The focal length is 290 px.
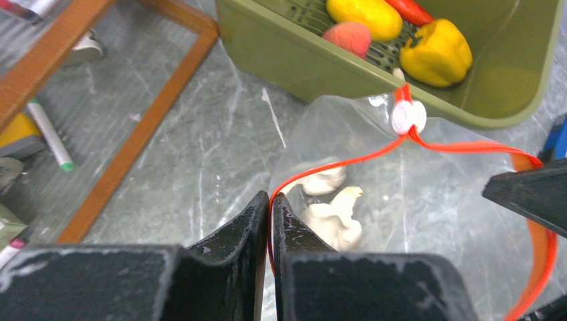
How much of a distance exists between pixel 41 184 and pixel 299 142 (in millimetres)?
326

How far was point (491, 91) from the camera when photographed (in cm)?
35.4

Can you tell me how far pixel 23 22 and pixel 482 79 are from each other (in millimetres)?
501

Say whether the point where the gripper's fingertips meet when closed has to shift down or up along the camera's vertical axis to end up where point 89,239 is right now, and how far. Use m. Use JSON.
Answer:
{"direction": "down", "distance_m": 0.076}

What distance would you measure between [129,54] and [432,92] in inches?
17.55

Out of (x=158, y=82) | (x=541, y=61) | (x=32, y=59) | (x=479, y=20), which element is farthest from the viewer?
(x=479, y=20)

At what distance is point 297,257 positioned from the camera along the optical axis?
0.110ft

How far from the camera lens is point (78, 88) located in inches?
14.97

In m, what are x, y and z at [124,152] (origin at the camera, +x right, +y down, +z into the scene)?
(-0.195, -0.013, 0.353)

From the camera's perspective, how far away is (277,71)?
0.362 meters

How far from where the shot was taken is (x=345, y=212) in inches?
13.13

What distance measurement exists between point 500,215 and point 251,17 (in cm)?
45.8

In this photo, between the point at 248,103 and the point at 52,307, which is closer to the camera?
the point at 52,307

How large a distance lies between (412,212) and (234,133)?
281mm

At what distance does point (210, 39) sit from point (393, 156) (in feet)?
1.035

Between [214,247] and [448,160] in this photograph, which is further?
[448,160]

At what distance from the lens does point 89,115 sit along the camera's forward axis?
375mm

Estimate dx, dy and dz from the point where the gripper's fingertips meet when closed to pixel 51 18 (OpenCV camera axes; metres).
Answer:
(-0.181, -0.134, 0.082)

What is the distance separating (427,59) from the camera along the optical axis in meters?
0.387

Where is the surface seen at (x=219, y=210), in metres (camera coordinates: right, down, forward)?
(-0.082, 0.062, 0.376)

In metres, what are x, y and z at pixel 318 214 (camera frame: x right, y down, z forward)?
(0.042, 0.060, 0.335)

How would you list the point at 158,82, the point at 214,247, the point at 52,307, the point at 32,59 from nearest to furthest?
the point at 52,307 → the point at 214,247 → the point at 32,59 → the point at 158,82

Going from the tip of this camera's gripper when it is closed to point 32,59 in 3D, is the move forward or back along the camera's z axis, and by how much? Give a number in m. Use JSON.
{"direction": "forward", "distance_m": 0.075}

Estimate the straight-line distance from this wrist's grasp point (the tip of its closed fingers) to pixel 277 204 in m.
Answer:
0.030

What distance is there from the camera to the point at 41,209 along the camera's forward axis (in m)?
0.341

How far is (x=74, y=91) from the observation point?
1.242 feet

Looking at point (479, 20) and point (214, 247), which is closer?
point (214, 247)
